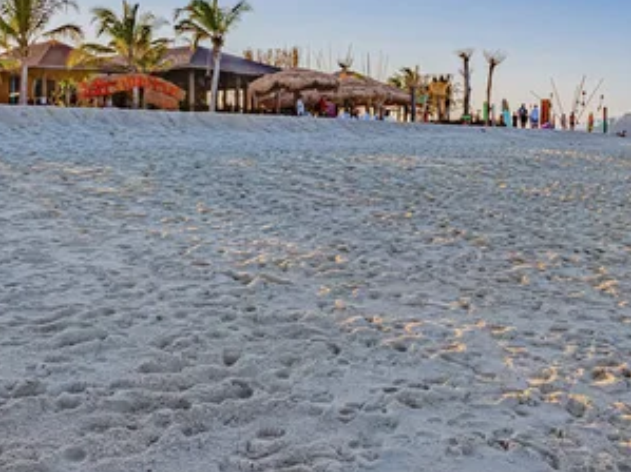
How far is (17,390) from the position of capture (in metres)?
4.01

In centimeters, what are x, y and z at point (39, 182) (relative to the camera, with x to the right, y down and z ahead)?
(-408, -80, 1045)

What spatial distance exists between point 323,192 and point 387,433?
24.4ft

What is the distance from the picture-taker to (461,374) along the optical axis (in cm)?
463

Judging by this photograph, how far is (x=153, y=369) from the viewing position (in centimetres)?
439

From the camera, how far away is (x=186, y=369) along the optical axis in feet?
14.5

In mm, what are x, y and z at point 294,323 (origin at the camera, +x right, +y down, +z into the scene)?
(-160, 657, 5342)

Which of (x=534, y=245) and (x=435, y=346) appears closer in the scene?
(x=435, y=346)

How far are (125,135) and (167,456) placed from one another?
15403mm

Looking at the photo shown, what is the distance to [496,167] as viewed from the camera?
15712 millimetres

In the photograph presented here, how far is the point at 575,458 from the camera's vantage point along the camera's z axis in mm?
3658

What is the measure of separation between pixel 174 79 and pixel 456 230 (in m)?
30.2

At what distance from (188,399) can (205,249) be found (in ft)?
11.3

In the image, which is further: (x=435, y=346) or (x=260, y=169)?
(x=260, y=169)

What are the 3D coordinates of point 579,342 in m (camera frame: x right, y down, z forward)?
(1.98, 0.80, 5.31)

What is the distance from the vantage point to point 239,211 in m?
9.41

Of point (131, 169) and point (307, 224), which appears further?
point (131, 169)

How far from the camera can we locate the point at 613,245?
335 inches

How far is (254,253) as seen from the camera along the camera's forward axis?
23.9ft

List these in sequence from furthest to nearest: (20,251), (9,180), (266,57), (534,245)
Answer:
(266,57) → (9,180) → (534,245) → (20,251)

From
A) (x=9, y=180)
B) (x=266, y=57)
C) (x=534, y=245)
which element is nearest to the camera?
(x=534, y=245)

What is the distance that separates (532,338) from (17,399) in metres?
3.58

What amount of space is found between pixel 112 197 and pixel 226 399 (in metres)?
6.33
